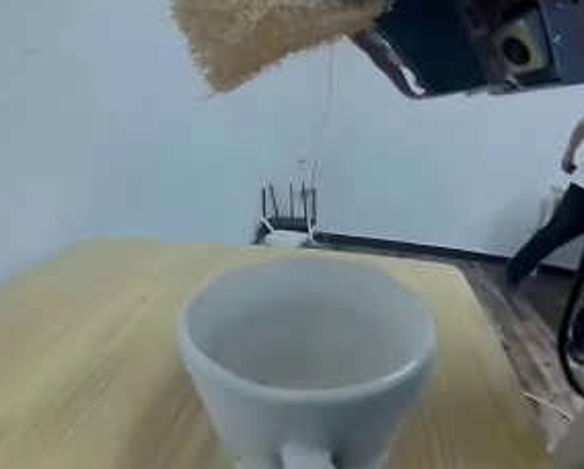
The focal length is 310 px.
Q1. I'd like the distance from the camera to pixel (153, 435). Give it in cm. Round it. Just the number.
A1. 14

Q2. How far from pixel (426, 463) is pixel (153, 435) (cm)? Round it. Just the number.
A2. 15

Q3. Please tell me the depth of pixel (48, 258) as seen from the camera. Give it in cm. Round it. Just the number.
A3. 41

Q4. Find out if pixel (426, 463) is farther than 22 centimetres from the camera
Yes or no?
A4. No

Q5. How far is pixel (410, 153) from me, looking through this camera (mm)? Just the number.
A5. 2052

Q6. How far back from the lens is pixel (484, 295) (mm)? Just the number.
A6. 1593

